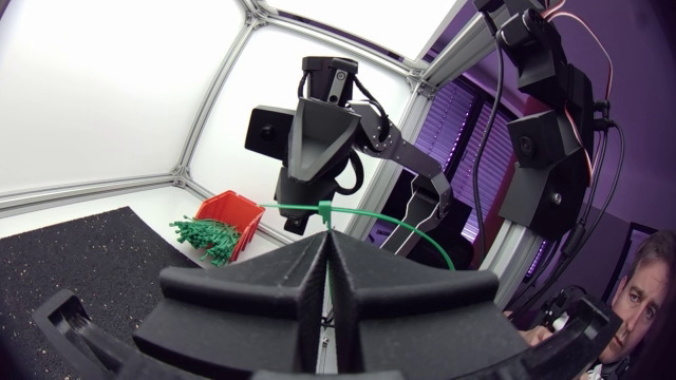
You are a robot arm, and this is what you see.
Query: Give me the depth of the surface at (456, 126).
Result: Somewhere near 234.9 cm.
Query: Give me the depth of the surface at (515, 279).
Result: Somewhere near 12.5 cm.
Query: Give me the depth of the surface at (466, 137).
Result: Somewhere near 228.3 cm.
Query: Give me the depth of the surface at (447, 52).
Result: Somewhere near 50.5 cm.
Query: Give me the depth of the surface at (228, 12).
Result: Somewhere near 67.2 cm.
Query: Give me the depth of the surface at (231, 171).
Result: Somewhere near 86.5 cm.
